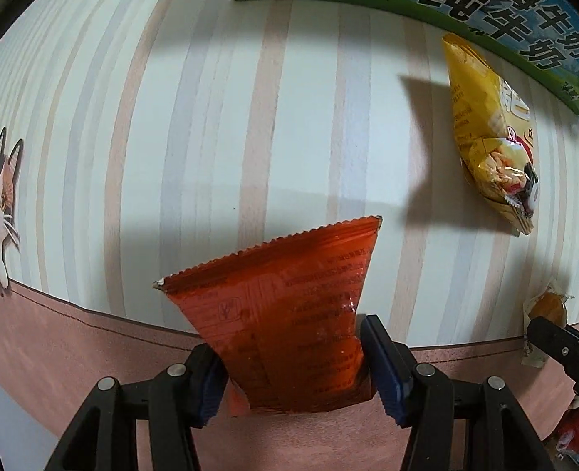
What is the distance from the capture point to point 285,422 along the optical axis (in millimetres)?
125

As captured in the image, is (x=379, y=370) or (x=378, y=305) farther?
(x=378, y=305)

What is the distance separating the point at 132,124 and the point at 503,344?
0.260 m

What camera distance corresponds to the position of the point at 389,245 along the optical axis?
0.110 metres

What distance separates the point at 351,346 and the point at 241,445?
122 millimetres

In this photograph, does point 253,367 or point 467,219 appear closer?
point 253,367

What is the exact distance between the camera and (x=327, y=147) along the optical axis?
0.105m

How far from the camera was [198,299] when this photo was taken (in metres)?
0.081

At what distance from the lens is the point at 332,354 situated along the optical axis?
85 mm

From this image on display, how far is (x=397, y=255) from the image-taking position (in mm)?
110

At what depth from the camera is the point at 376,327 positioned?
0.327ft

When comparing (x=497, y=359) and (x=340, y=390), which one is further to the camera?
(x=497, y=359)

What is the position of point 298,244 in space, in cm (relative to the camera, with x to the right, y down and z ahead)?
(0.3, 0.3, 7.8)

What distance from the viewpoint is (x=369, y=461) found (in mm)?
128

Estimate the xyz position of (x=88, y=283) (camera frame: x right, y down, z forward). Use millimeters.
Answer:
(-124, 27, 119)

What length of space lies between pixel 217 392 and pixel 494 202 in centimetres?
14.2

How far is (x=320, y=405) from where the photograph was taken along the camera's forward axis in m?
0.088

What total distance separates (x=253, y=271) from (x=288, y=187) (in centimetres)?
4.3

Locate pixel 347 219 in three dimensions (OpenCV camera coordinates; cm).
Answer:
(2.5, -0.7, 10.9)

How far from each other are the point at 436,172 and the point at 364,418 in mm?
147

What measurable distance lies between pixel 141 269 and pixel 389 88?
0.498ft
